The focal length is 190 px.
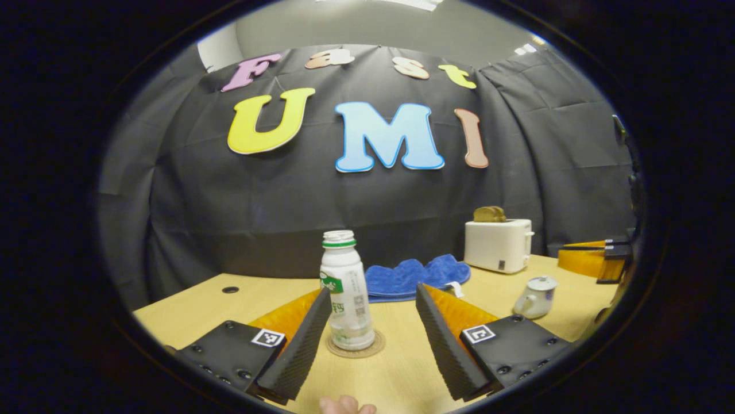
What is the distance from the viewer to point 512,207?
60.1 cm

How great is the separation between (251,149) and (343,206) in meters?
0.39

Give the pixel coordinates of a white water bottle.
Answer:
(346, 294)

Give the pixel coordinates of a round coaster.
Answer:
(358, 353)

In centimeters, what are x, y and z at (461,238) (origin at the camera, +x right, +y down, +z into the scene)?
(35.3, 11.6, 60.4)

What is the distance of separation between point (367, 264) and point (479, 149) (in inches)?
27.23

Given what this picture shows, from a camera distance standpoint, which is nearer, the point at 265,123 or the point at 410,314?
the point at 410,314

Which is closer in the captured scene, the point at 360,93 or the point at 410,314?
the point at 410,314

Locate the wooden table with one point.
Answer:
[402,379]

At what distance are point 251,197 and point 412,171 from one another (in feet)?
1.74

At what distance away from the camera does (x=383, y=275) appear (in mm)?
483

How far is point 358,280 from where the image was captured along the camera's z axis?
189mm

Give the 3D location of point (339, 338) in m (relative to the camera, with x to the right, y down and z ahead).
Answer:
(-0.037, 0.197, 0.191)

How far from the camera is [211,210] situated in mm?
460

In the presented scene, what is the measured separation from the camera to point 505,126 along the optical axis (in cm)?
61.3

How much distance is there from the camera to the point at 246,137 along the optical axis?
1.615 ft

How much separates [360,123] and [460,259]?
660 millimetres

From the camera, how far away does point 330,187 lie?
54.4 cm

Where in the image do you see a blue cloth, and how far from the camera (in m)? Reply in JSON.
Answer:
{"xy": [417, 276], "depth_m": 0.414}

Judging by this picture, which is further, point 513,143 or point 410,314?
point 513,143

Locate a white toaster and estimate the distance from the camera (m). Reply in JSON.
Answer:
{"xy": [496, 245], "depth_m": 0.429}

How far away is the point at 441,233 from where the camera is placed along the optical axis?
0.59 m

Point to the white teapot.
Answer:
(534, 298)
